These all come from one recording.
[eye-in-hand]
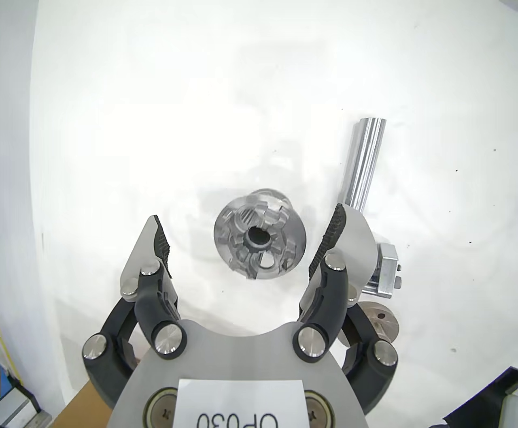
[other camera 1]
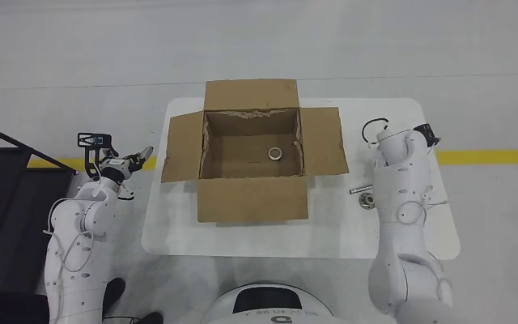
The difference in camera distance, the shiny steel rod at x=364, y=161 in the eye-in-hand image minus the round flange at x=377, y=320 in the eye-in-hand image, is -37 mm.
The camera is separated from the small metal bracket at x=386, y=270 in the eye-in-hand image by 134 mm.
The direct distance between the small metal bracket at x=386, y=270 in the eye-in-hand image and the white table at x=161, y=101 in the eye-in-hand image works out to 220 mm.
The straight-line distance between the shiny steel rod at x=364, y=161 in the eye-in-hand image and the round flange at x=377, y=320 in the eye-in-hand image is 142 mm.
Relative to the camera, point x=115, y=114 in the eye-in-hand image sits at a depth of 171 mm.
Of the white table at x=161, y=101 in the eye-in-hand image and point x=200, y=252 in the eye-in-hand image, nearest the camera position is the white table at x=161, y=101 in the eye-in-hand image.
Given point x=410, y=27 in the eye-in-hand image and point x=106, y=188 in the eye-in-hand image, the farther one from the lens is point x=106, y=188 in the eye-in-hand image.
